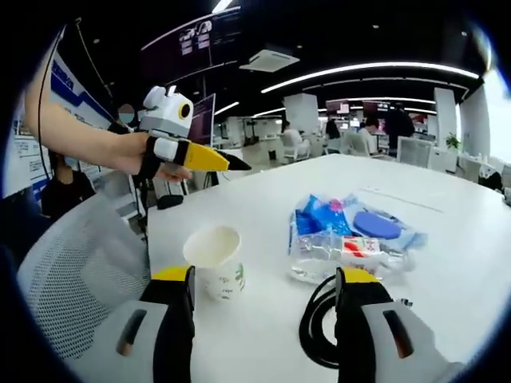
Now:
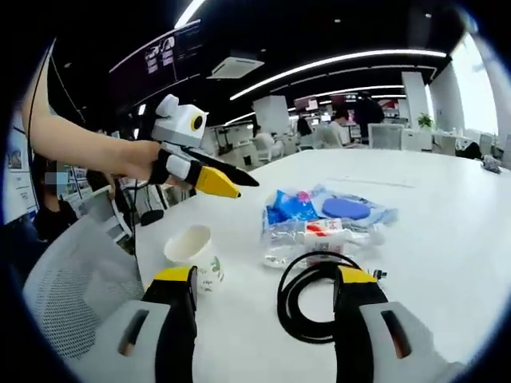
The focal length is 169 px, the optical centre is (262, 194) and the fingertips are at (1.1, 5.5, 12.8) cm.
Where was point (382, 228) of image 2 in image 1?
[414, 254]
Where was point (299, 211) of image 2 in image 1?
[330, 221]
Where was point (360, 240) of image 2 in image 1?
[392, 264]
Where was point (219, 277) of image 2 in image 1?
[240, 285]
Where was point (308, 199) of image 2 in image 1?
[341, 210]
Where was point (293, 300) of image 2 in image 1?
[317, 321]
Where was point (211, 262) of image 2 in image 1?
[236, 270]
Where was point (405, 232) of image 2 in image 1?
[432, 260]
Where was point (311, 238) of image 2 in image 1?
[348, 257]
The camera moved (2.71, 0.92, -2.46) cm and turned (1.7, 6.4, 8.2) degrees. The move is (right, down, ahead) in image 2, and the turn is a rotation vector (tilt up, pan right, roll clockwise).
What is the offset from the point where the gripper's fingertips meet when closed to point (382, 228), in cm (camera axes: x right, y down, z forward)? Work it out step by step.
In image 1: (414, 254)
Lens distortion: too large to triangulate
Depth by eye ≈ 18.7 cm
Right of the camera ≈ 16.4 cm
Down from the camera ≈ 4.7 cm
Offset = (right, down, depth) − fingertips = (16.4, 4.7, 18.7) − (1.1, 5.5, 12.8) = (15.3, -0.8, 5.9) cm
Between the fingers? no
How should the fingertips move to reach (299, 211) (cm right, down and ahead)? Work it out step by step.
In image 1: (330, 221)
Lens distortion: too large to triangulate
Depth by eye ≈ 32.0 cm
Right of the camera = (x − centre x) × depth ÷ focal length = (299 − 262) × 32.0 ÷ 169 = 7.0 cm
Down from the camera = (y − centre y) × depth ÷ focal length = (211 − 194) × 32.0 ÷ 169 = 3.2 cm
Offset = (right, down, depth) − fingertips = (7.0, 3.2, 32.0) − (1.1, 5.5, 12.8) = (5.9, -2.3, 19.2) cm
Between the fingers? no
